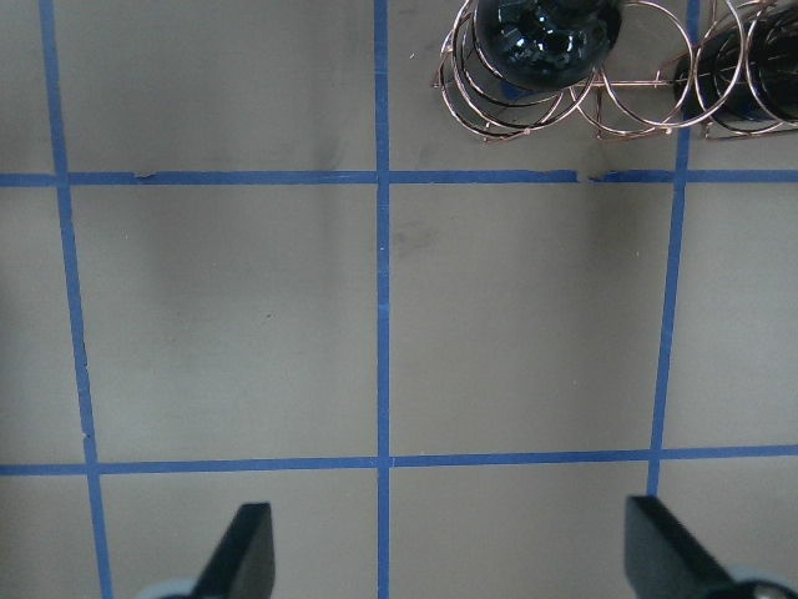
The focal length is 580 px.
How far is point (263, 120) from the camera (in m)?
0.437
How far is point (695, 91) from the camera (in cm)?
40.2
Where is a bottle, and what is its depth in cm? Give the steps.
Pixel: (544, 44)
Endpoints: (478, 47), (611, 47)
Apparent span = 611 − 478 = 133 px
Real span ≈ 6.5 cm
Distance from the camera = focal length × real span ÷ apparent span = 580 × 6.5 ÷ 133 = 28.3 cm
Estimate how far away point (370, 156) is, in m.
0.446
